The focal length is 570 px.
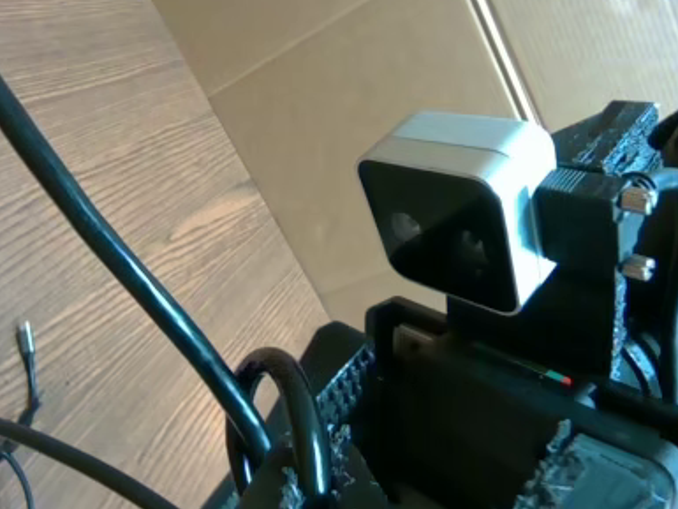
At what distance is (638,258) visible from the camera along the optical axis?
0.128 m

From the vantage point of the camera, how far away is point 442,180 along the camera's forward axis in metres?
0.126

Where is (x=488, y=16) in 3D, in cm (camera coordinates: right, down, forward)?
(19.5, -31.1, 75.8)

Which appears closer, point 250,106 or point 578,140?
point 578,140

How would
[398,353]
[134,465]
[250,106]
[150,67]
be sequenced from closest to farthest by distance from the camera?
[398,353] → [134,465] → [150,67] → [250,106]

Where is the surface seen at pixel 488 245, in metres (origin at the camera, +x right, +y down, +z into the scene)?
(0.033, -0.002, 0.130)

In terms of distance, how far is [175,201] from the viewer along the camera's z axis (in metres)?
0.769

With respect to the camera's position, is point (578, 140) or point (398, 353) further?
point (398, 353)

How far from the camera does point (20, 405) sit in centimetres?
49.3

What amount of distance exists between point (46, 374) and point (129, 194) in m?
0.253

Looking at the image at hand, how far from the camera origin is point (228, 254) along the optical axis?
828 mm

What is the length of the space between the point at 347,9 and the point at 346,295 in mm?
456

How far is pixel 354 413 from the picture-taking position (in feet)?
0.550

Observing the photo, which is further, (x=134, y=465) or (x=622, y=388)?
(x=134, y=465)

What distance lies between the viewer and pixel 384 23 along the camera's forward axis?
31.42 inches

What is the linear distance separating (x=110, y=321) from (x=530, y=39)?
2.053 ft

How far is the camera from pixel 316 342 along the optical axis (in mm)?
172

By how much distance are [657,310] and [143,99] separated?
2.424 ft

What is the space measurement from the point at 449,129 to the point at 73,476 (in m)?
0.521

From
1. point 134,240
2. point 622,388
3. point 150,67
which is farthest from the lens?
point 150,67

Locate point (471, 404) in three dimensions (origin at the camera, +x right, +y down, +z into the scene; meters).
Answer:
(0.035, 0.040, 0.154)

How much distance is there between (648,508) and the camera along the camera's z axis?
0.370 ft

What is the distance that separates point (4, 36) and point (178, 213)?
282 millimetres
